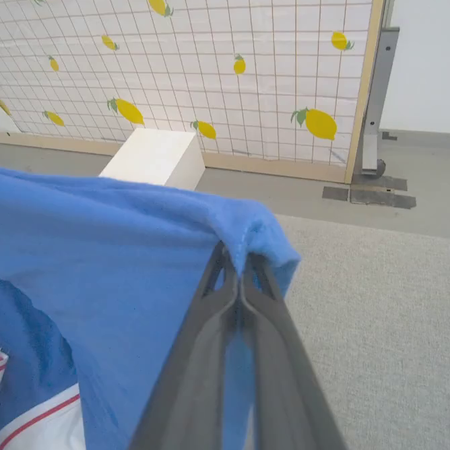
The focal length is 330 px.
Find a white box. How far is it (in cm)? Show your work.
Pixel: (155, 158)
Opposite edges: (117, 150), (203, 163)
Size in pixels = √((203 − 117)² + (163 − 150)²) = 87 px
Actual size ≈ 27.4 cm
Distance = focal length × actual size / size in pixels = 330 × 27.4 / 87 = 103.9 cm
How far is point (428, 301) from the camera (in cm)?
37.6
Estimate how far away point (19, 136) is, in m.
1.38
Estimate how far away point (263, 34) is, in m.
0.75
